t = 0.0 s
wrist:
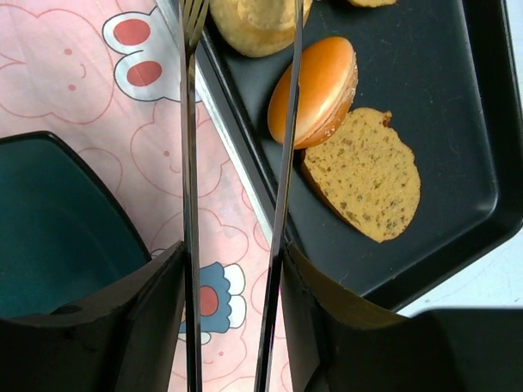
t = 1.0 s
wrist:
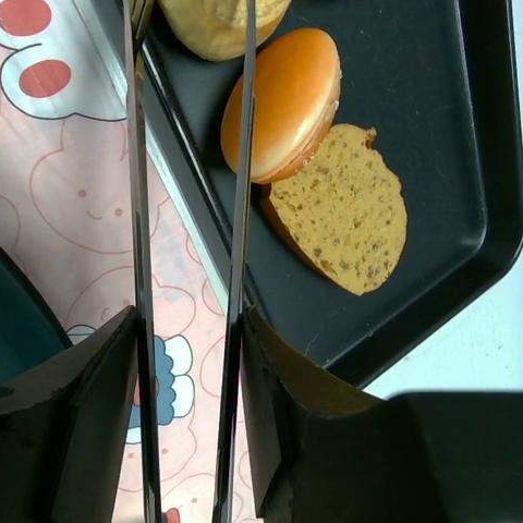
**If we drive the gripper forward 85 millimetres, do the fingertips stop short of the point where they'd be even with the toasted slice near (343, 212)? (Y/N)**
Y

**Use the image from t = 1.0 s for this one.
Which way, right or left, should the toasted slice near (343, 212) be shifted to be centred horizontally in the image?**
left

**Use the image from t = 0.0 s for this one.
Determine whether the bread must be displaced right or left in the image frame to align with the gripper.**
left

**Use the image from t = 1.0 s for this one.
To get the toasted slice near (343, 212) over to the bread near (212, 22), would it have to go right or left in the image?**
left

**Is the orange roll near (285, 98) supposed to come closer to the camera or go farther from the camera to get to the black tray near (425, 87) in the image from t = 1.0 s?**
farther

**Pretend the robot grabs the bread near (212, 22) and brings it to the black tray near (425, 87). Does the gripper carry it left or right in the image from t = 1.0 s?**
right

